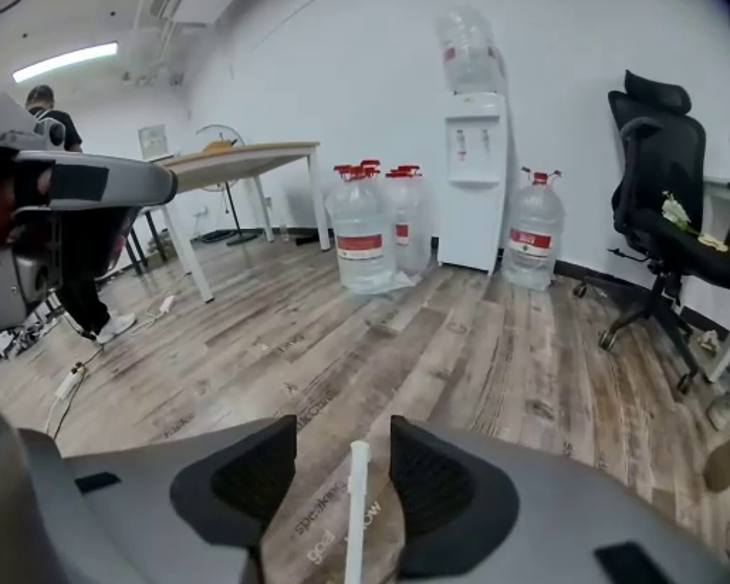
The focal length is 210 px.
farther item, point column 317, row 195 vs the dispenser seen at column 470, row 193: Point column 317, row 195.
